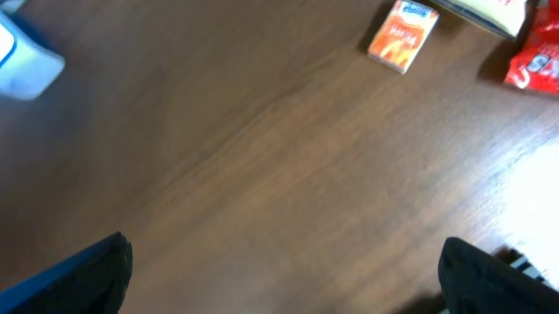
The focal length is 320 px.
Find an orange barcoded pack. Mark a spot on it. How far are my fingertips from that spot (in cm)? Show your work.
Where the fingertips would meet: at (283, 252), depth ~ 9.5 cm
Orange barcoded pack: at (407, 27), depth ~ 38.6 cm
Forward = object depth - fingertip depth = 38.6 - 9.5 = 29.1 cm
Right of the fingertips ~ 14.9 cm
Down from the fingertips ~ -16.3 cm
Total distance = sqrt(forward**2 + right**2 + down**2) = sqrt(29.1**2 + 14.9**2 + (-16.3)**2) = 36.5 cm
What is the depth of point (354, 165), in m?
0.420
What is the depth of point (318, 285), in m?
0.423
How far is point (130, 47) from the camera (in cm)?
49.1
